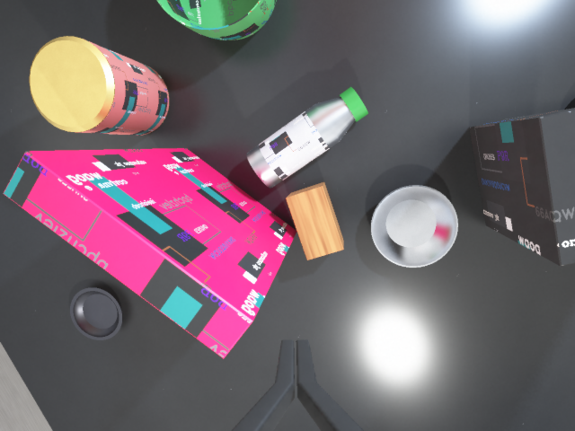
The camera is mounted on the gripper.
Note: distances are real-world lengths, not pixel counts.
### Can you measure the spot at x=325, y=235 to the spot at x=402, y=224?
86 millimeters

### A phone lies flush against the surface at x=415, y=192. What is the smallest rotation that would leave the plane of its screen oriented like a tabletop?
45°

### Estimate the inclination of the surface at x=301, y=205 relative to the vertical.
90°

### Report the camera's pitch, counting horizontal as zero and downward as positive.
77°

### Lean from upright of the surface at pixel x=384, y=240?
48°

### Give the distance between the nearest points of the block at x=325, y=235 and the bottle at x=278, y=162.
16 millimeters

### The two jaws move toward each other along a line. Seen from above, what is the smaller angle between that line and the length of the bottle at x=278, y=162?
33°

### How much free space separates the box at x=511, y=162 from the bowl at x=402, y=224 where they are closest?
30 millimeters

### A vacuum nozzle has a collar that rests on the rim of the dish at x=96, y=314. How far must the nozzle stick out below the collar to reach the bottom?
8 millimeters

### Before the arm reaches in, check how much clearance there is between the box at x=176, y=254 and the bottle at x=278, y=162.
25 millimeters

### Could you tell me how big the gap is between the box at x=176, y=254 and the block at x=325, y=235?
7 millimeters

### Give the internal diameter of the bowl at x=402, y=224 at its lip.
80 millimeters

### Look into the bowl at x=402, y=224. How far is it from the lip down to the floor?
16 millimeters

